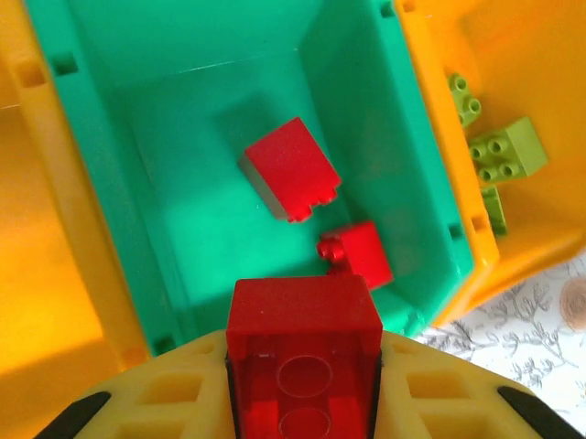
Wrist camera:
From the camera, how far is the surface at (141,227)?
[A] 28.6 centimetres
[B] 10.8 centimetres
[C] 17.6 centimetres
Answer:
B
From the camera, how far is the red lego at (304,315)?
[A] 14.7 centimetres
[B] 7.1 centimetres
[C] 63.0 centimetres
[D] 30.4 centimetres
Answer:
B
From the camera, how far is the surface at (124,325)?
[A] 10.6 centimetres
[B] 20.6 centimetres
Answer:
A
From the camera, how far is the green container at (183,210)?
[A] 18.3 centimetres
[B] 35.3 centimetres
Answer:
A
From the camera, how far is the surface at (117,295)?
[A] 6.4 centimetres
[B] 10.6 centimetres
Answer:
B
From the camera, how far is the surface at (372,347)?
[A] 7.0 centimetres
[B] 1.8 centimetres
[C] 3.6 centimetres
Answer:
A
